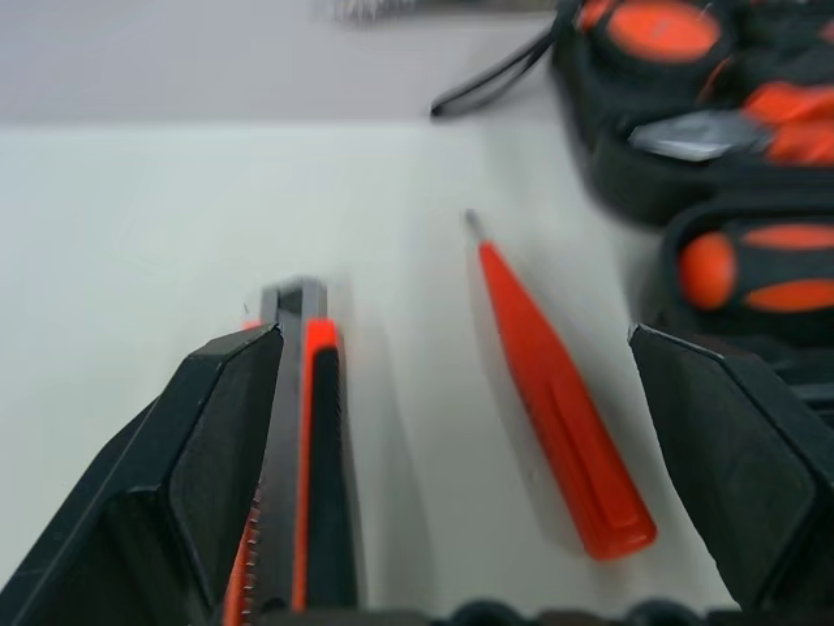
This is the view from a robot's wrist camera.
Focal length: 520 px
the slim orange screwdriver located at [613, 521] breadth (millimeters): 17
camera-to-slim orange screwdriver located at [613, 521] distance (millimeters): 121
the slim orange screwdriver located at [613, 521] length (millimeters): 101
